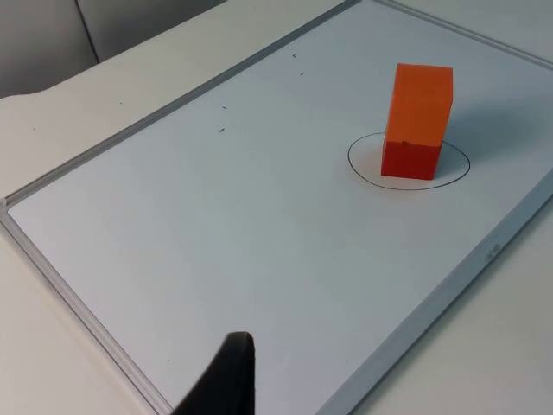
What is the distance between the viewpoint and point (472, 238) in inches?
18.81

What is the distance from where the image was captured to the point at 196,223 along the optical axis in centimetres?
51.0

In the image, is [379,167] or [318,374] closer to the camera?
[318,374]

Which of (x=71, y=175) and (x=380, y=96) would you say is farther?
(x=380, y=96)

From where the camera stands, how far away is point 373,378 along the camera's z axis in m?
0.400

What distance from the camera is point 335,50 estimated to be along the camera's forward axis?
69.3cm

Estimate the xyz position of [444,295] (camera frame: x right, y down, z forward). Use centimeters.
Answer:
(13.7, 6.5, 44.3)

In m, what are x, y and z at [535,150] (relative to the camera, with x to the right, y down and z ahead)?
(0.261, -0.068, 0.547)

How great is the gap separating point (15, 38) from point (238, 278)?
1.573ft

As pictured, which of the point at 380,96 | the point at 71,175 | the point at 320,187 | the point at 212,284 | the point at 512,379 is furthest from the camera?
the point at 380,96

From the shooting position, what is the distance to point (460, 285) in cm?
44.8

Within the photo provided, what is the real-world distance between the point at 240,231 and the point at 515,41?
45.6 cm

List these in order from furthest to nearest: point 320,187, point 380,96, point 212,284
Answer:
point 380,96 → point 320,187 → point 212,284

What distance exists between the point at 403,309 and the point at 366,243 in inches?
2.84

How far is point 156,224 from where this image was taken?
0.513 m

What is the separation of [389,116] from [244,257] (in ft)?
0.597

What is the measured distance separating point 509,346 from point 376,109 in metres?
0.303

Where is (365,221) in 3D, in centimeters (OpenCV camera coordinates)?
(8.1, 0.4, 49.7)

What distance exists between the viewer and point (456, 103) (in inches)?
23.80

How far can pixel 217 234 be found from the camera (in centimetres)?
50.0

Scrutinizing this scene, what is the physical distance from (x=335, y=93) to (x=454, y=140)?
0.497 feet

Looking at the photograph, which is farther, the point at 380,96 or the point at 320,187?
the point at 380,96

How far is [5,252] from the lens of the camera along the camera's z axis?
0.504 metres
